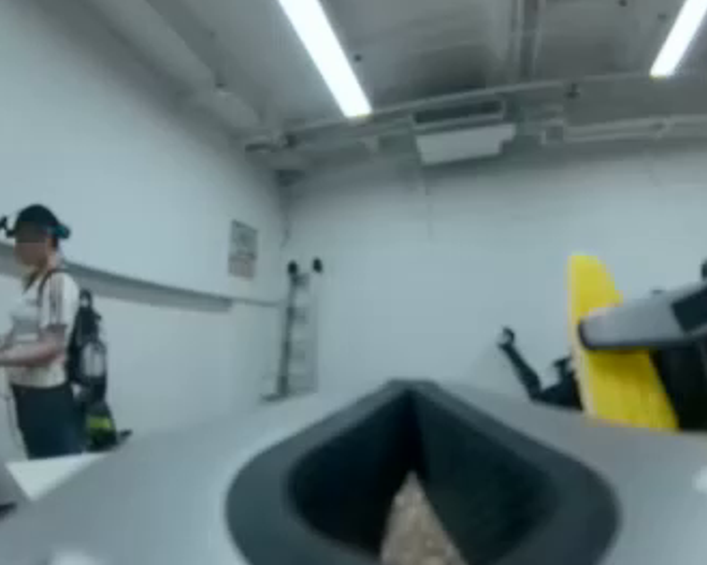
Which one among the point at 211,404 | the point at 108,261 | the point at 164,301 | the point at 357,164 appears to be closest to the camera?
the point at 108,261

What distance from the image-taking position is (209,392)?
281.7 cm

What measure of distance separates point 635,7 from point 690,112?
1.595 m

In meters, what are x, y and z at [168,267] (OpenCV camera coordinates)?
(-1.419, -0.077, 2.405)

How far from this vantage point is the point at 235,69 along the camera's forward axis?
2.336m

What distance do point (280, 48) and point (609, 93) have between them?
3.429 meters

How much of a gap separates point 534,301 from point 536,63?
2374 millimetres

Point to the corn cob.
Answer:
(622, 387)

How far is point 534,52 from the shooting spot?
2.100 meters

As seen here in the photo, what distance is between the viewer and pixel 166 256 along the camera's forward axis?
2384 millimetres

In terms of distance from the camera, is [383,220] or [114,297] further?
[383,220]

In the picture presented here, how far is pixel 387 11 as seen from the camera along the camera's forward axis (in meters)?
1.917

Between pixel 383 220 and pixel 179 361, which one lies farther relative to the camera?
pixel 383 220

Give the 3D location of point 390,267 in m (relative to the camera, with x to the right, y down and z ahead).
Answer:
(0.383, -0.154, 3.433)

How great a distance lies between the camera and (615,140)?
2708mm

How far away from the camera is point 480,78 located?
2.570m

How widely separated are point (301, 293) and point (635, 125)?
3906 millimetres

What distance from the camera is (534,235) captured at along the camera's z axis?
296.3 cm
